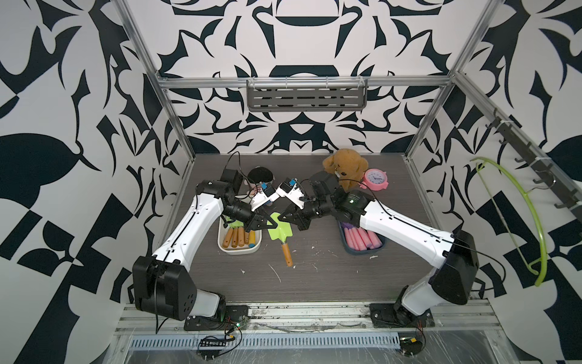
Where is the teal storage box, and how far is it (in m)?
(370, 251), 0.873 m
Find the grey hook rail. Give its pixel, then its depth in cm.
(570, 198), 51.4 cm
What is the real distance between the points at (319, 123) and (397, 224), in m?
0.752
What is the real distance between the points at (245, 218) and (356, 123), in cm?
76.6
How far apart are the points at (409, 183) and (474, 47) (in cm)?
58.8
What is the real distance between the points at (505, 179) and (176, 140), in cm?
129.8
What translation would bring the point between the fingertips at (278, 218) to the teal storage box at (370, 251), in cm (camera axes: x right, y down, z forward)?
33.9, 15.1, 15.5
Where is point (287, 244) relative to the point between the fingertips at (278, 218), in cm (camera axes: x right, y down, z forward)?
2.7, 8.7, 2.9
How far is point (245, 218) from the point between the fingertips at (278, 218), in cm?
10.6
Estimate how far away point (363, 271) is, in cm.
85.4
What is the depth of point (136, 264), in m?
0.418
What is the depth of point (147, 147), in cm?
89.6
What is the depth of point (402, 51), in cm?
87.2
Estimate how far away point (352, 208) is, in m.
0.546
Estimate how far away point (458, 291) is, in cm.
43.2
